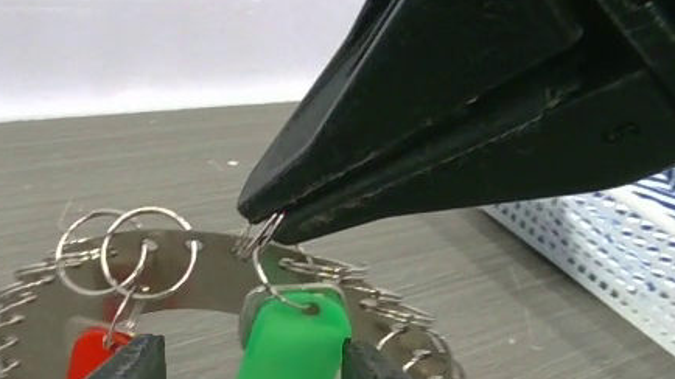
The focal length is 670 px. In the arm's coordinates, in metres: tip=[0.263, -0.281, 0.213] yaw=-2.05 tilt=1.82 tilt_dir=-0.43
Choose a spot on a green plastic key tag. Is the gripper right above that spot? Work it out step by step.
Green plastic key tag: pixel (299, 333)
Spot straight below the gripper: (252, 355)
Offset right in the image ≈ 0.010 m
Offset up in the image ≈ 0.003 m
Image right, in the arm's axes = (cos(yaw), sin(yaw)) = (cos(-2.05), sin(-2.05)) = (-0.461, -0.887)
Image up, in the arm's axes = (-sin(yaw), cos(yaw)) = (0.887, -0.461)
Move = offset right × image right + offset up × image up = 0.010 × (-0.461, -0.887) + 0.003 × (0.887, -0.461) = (-0.002, -0.010) m
Target = tip + move = (0.263, -0.281) + (-0.002, -0.010) = (0.261, -0.291) m
Length of the move = √((-0.002)² + (-0.010)²) = 0.010 m
Lined up (within 0.02 m)? 0.010 < 0.02, so yes
